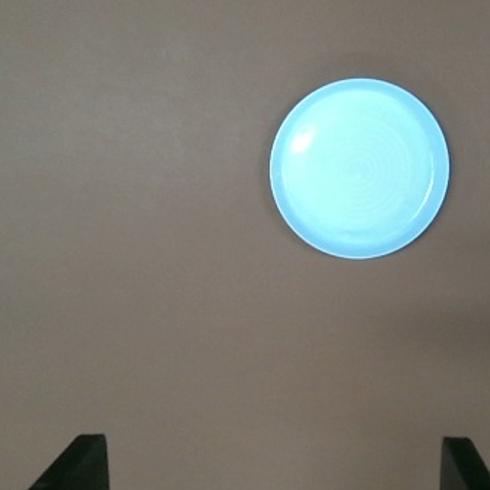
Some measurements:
- Does the blue plate located at column 359, row 166 have to shift right or left so it's in the horizontal middle of the photo?
- left
- Looking at this image, is the blue plate located at column 359, row 166 narrow enough for a gripper whose fingers open to 16in?
- yes
